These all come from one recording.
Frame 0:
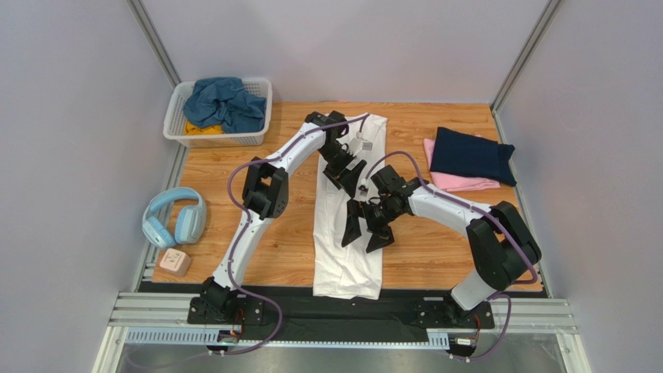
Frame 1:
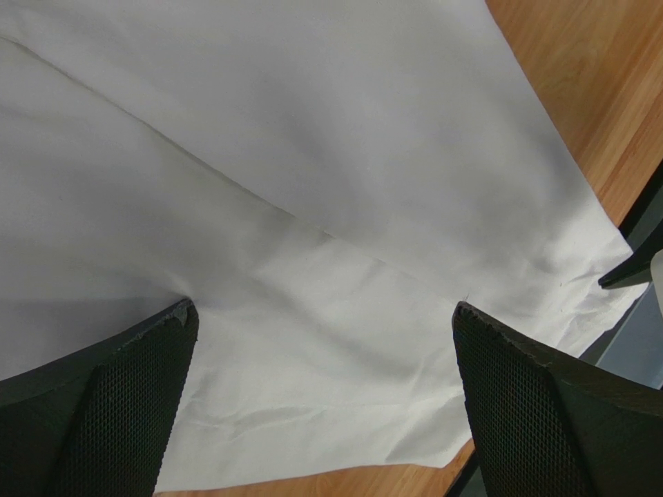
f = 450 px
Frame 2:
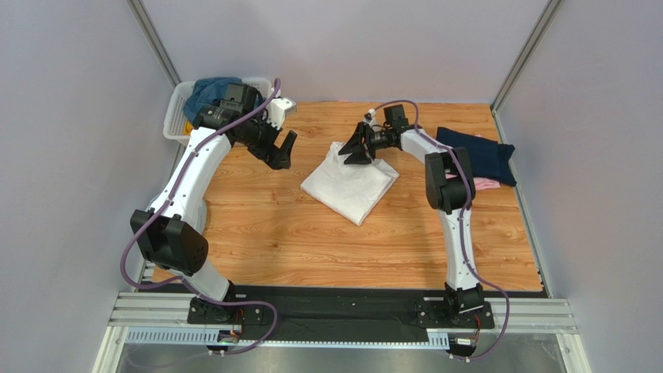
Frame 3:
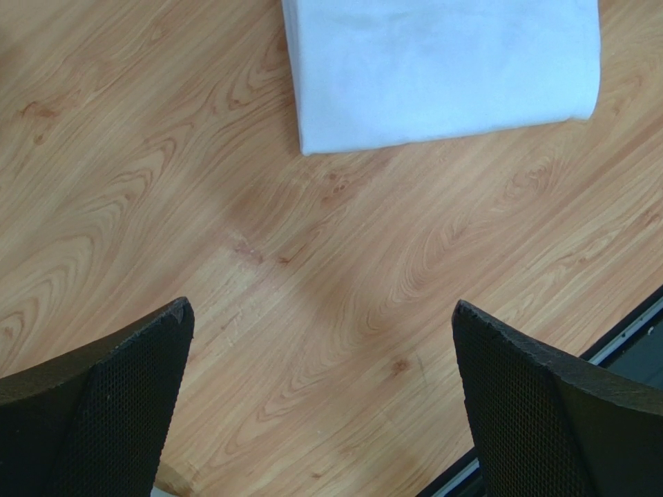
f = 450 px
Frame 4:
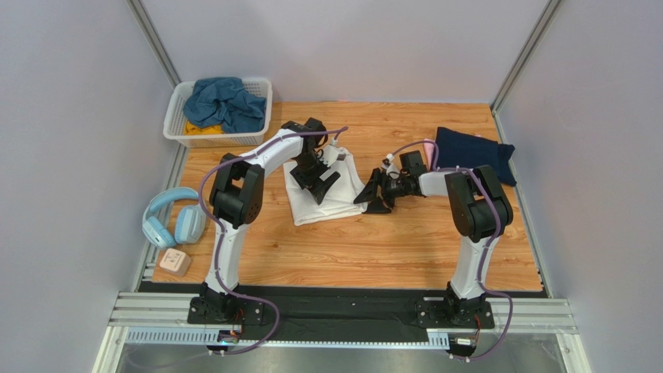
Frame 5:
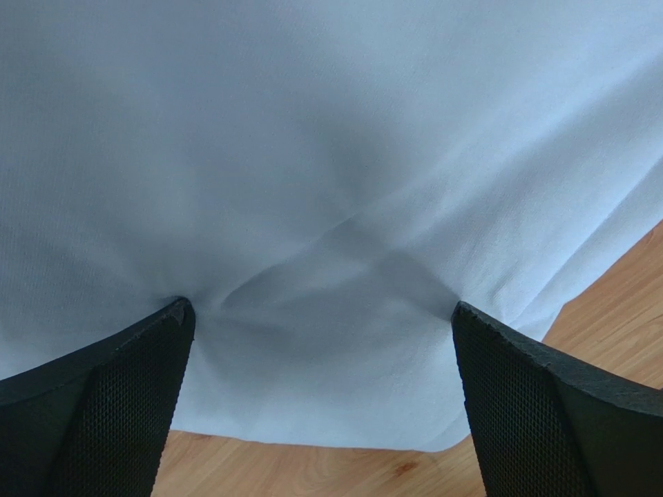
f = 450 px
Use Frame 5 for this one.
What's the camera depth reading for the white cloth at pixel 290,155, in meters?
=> about 0.122m
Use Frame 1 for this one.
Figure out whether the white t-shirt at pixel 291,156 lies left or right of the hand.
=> left
